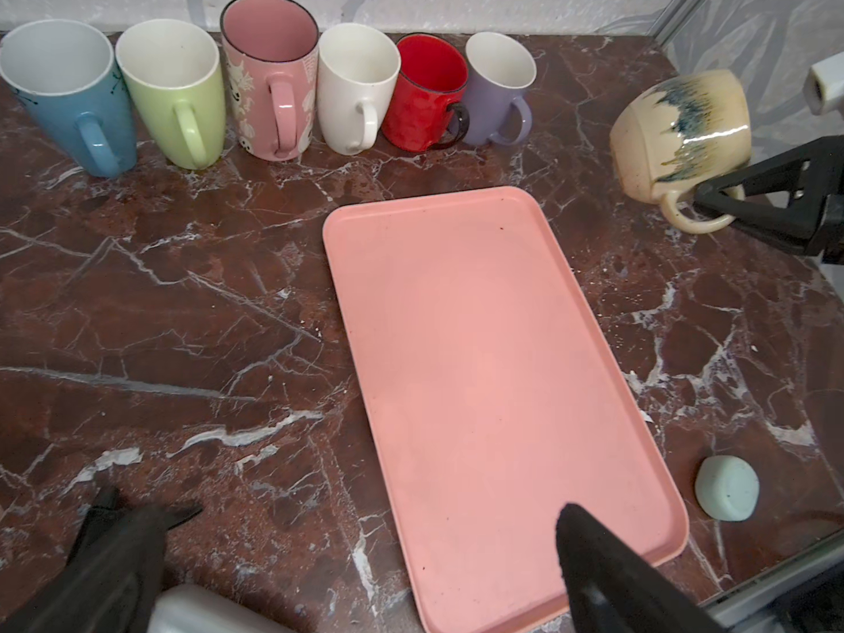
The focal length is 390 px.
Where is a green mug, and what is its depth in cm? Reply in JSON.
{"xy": [169, 58], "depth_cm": 36.5}
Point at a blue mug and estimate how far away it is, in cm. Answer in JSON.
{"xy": [54, 58], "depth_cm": 33.3}
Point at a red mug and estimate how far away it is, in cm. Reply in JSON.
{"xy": [433, 99], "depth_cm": 41.0}
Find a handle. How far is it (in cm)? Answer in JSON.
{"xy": [184, 111], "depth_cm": 32.5}
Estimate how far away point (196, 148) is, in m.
0.33
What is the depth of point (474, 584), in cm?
31.2
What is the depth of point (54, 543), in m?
0.28
